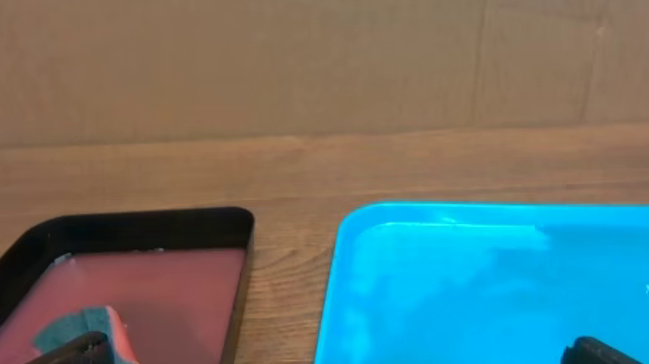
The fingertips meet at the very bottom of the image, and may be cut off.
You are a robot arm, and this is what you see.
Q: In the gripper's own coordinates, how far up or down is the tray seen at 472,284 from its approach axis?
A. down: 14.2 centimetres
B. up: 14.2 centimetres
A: A
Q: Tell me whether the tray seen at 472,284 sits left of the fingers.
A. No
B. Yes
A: A
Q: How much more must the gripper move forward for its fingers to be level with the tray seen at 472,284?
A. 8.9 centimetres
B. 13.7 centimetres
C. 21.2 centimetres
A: C
